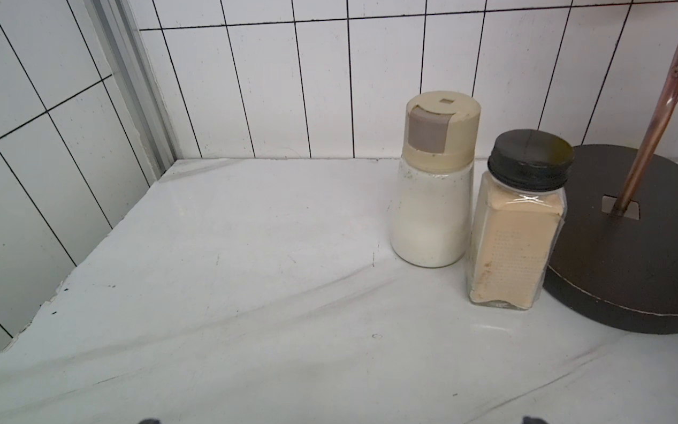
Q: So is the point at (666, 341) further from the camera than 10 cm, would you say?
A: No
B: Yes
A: B
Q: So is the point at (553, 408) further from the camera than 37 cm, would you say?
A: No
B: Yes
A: A
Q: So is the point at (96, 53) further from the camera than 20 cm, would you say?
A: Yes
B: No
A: A
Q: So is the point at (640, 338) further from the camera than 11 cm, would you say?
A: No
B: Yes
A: B
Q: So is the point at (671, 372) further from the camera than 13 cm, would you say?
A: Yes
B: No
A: A
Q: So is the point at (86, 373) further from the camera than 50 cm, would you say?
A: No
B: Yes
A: A
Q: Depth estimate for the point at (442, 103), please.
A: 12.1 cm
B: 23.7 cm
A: B
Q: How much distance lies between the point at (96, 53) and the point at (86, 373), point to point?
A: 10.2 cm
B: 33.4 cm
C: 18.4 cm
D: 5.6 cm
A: B
